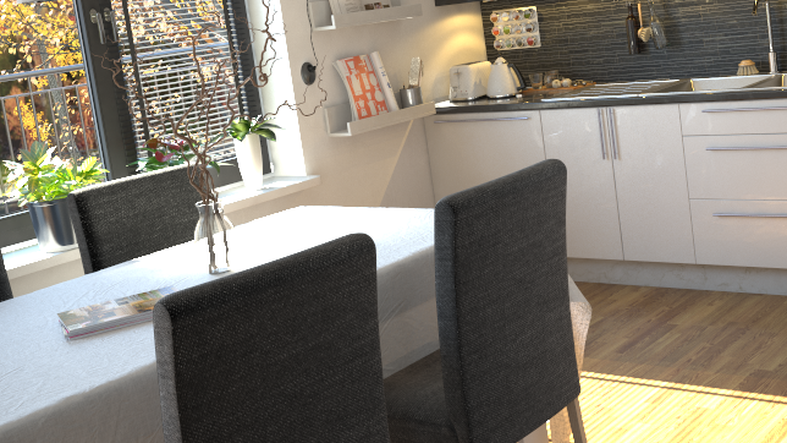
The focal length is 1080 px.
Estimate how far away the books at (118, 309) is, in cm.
249.2
